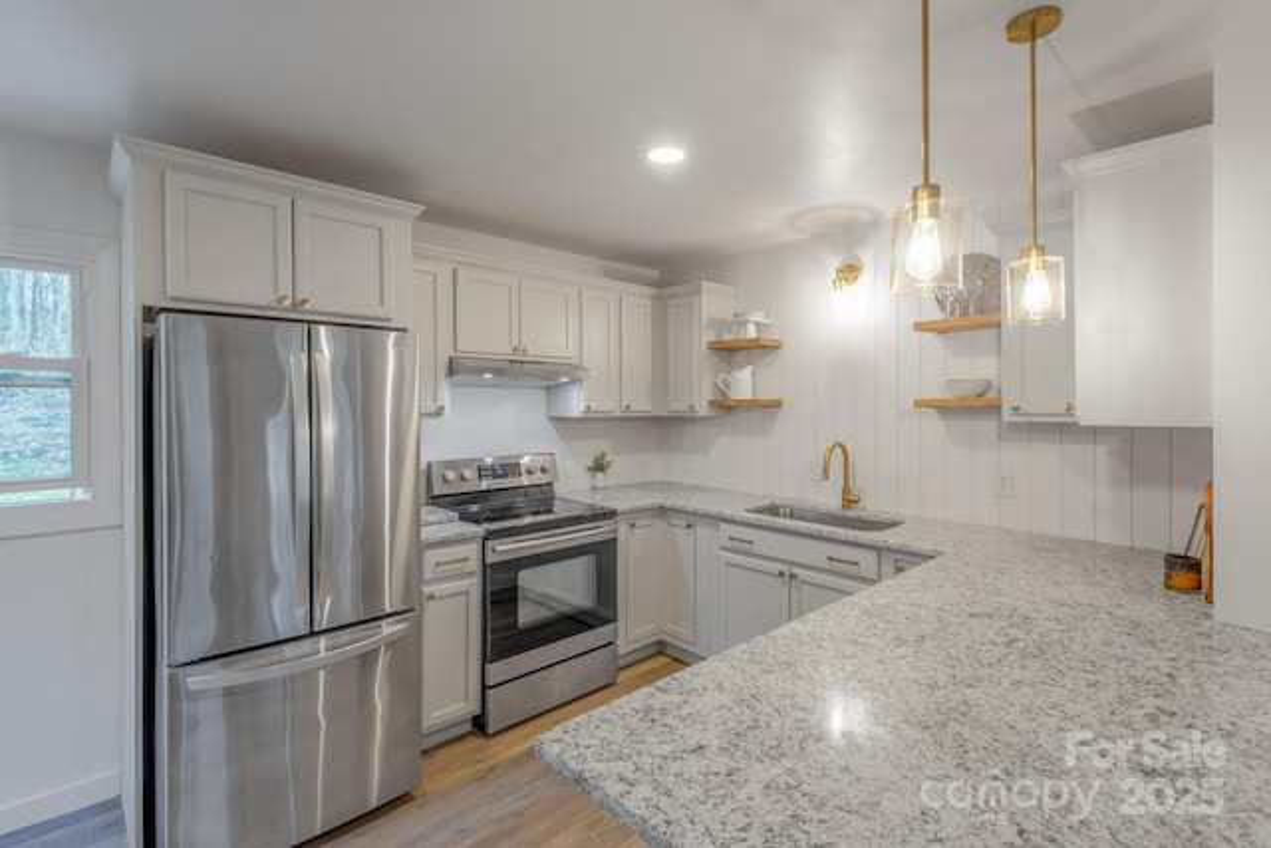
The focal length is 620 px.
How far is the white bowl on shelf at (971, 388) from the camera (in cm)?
277.1
